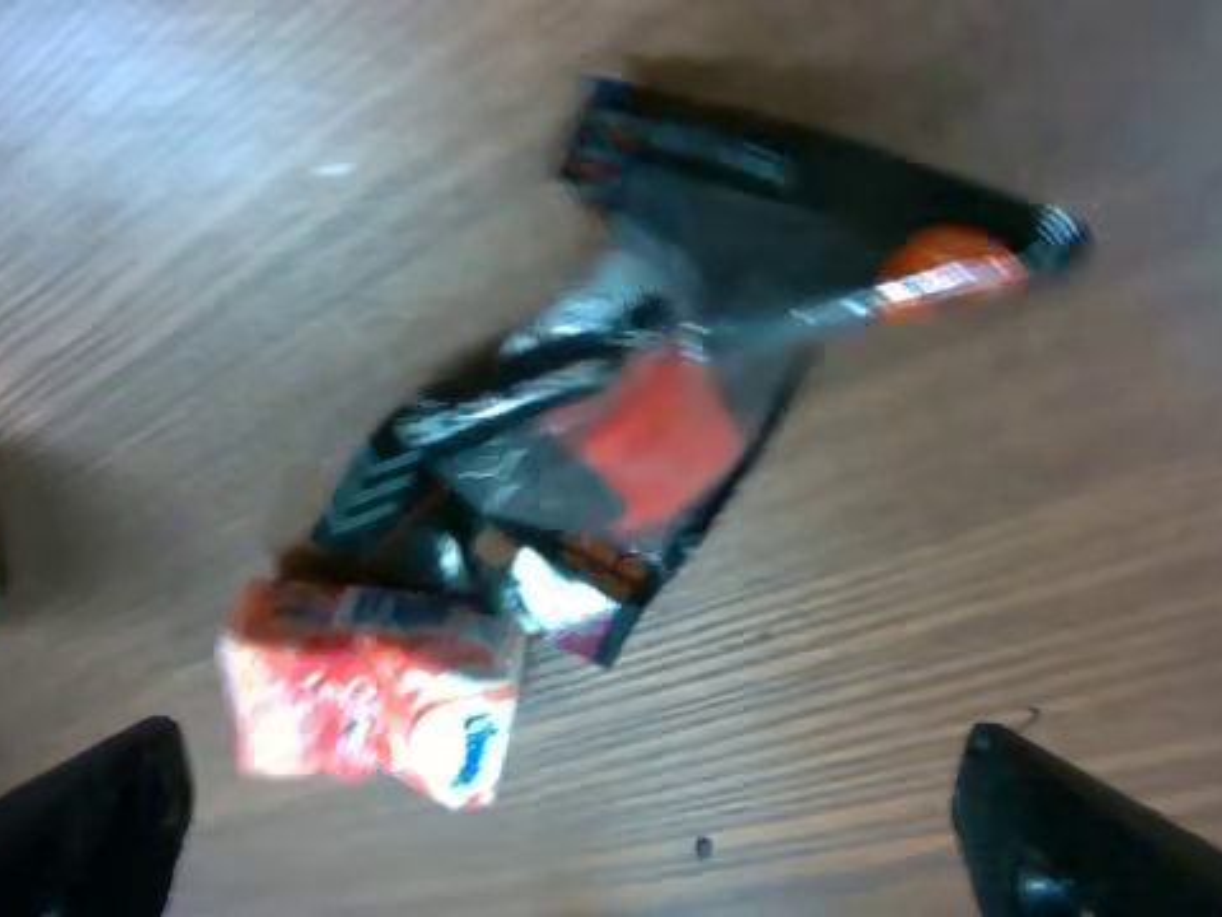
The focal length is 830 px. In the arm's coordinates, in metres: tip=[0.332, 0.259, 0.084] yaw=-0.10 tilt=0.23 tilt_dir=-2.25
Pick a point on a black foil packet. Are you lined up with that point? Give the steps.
Black foil packet: pixel (538, 485)
Spot straight below the gripper: (623, 421)
Offset right in the picture ≈ -0.016 m
Offset up in the picture ≈ -0.018 m
Picture right, in the arm's axes = (cos(yaw), sin(yaw)) = (cos(-0.10), sin(-0.10)) = (0.995, -0.100)
Picture up, in the arm's axes = (-sin(yaw), cos(yaw)) = (0.100, 0.995)
Move = offset right × picture right + offset up × picture up = -0.016 × (0.995, -0.100) + (-0.018) × (0.100, 0.995) = (-0.018, -0.016) m
New position = tip + move = (0.332, 0.259) + (-0.018, -0.016) = (0.314, 0.243) m
Distance to move = √((-0.018)² + (-0.016)²) = 0.024 m
Lined up (within 0.02 m)? 0.024 ≥ 0.02, so no
